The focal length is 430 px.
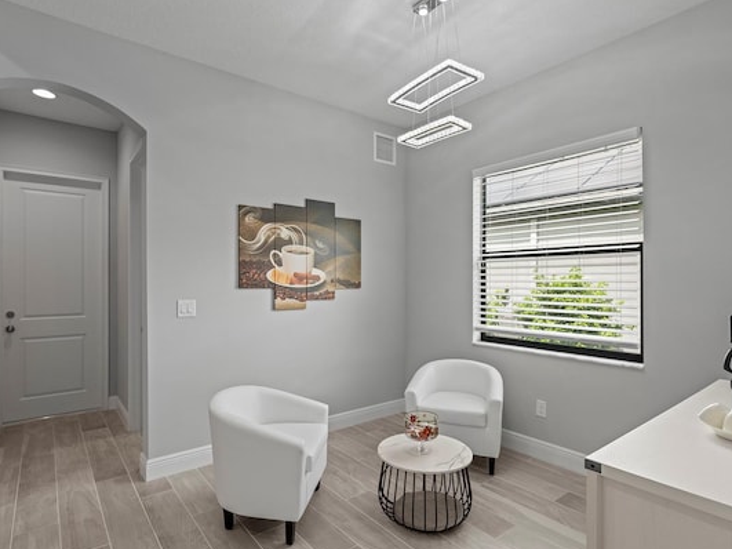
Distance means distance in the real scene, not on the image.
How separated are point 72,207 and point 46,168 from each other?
41 cm

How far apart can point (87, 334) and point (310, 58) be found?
3490mm

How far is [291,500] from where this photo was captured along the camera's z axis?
2.14 m

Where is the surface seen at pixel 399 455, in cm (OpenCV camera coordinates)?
(18, 100, 235)

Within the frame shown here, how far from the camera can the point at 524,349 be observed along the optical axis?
3.37m

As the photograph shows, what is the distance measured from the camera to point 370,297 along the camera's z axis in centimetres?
418

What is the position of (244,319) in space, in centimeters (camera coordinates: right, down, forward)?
(-96, 36, 338)

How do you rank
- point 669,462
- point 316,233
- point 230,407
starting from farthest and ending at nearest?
point 316,233 > point 230,407 > point 669,462

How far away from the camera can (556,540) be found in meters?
2.24

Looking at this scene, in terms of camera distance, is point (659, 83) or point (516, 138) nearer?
point (659, 83)

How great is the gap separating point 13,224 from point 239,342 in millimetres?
2574

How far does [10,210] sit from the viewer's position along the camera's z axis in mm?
3931

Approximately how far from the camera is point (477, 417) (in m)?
2.97

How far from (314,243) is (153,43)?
6.04 ft

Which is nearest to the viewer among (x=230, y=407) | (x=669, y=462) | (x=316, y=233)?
(x=669, y=462)

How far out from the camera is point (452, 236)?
3.94 m

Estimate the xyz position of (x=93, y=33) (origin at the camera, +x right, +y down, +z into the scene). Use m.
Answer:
(-1.75, -1.54, 2.73)

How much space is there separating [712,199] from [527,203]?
1.21 metres

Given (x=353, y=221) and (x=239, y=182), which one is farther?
(x=353, y=221)

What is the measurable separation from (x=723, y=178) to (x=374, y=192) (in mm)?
2624

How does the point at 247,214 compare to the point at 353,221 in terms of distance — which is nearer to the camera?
the point at 247,214

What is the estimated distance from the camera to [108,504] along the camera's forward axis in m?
2.57

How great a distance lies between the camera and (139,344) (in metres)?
3.67
